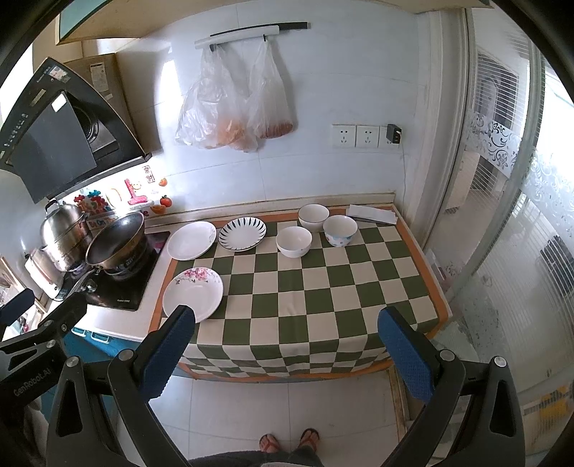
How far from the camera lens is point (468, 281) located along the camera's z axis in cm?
53.4

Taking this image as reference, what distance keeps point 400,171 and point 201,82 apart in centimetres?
77.4

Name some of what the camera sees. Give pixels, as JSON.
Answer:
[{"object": "glass partition", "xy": [502, 216]}]

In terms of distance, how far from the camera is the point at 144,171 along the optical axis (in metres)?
0.735

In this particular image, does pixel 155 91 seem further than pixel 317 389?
No

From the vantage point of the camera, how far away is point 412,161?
0.704 meters

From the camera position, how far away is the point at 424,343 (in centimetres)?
7.1

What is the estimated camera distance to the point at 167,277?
687 mm

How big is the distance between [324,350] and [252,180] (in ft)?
2.058

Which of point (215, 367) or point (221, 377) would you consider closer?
point (215, 367)

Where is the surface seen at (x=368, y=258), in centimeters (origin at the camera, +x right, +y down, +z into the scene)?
(26.1, 5.1, 66.9)

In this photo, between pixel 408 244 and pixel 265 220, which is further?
pixel 265 220

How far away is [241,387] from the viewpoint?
41.08 inches

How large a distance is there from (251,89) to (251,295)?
1.931 ft

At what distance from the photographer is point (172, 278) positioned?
0.682m

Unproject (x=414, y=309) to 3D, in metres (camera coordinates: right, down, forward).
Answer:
(0.357, 0.186, 0.521)

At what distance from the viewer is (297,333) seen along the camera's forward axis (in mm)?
521

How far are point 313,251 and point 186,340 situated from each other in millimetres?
634
